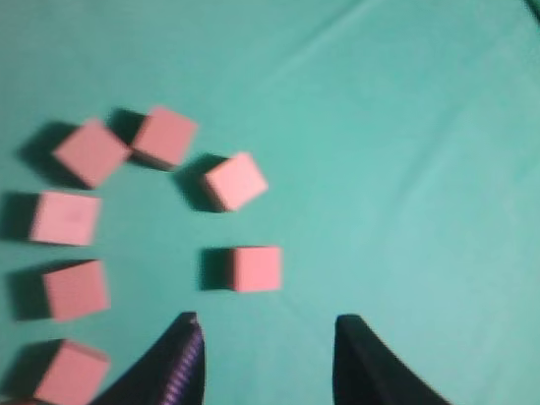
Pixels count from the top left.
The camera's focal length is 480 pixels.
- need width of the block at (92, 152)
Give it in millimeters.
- approximately 33 mm
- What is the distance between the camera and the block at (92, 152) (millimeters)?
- approximately 291 mm
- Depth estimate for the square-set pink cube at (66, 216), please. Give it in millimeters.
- approximately 285 mm
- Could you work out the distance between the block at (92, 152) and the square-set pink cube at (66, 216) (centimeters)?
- approximately 4.1 cm
